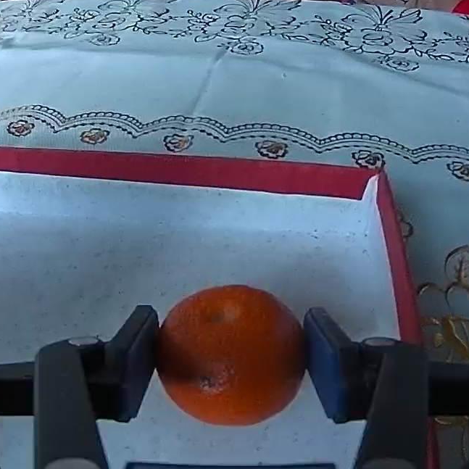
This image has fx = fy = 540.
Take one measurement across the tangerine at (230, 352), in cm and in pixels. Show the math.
Physical size ≈ 3.5 cm
Edge pixels: (230, 285), (230, 425)
Size in the image = 425 − 285 = 140 px
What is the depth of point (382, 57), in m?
0.411
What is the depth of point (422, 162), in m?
0.286
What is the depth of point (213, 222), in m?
0.236
